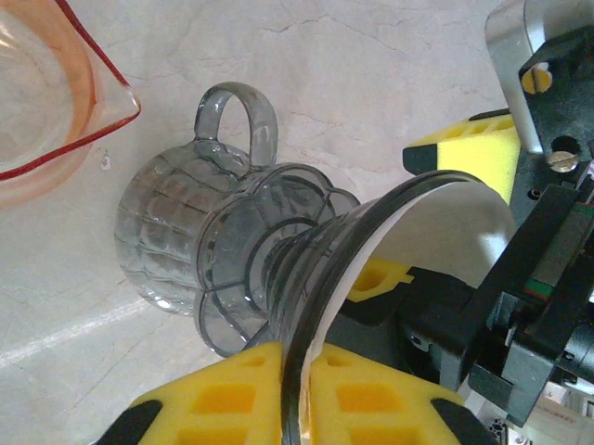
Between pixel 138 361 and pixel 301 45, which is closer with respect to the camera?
pixel 138 361

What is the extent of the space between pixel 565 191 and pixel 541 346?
5.5cm

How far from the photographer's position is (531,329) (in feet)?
0.295

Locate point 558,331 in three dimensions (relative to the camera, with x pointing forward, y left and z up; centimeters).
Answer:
(8.7, -6.5, -2.6)

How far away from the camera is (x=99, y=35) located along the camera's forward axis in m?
0.195

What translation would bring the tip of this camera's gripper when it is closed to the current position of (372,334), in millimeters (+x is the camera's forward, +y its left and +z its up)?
(12, -22, 3)

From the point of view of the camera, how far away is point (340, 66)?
0.997 ft

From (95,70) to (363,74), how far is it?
0.716 ft

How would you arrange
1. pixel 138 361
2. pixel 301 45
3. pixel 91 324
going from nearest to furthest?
pixel 91 324 → pixel 138 361 → pixel 301 45

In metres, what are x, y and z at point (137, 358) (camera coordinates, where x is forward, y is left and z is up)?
(0.232, 0.099, -0.087)

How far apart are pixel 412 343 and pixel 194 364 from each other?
19.9 centimetres

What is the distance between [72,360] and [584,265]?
244 mm

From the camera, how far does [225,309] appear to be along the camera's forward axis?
5.92 inches

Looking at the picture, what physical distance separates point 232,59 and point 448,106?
0.279m

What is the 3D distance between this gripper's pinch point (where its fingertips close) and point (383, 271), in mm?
45

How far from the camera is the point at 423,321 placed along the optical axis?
97 mm

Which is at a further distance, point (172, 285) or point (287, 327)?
point (172, 285)

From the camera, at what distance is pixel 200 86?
0.766 ft

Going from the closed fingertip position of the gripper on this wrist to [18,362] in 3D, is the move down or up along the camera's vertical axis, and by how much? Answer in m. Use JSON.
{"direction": "down", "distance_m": 0.039}

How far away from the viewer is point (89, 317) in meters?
0.211

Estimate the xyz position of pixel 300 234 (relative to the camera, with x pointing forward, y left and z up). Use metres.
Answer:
(0.150, -0.004, -0.004)

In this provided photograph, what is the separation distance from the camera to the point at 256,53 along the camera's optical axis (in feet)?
0.835

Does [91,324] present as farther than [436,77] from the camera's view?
No

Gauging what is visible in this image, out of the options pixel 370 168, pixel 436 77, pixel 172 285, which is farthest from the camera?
pixel 436 77

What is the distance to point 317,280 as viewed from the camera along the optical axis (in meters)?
0.086

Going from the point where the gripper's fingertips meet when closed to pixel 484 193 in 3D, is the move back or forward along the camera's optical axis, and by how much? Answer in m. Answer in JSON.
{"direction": "forward", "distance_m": 0.026}

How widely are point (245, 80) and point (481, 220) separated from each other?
186 millimetres
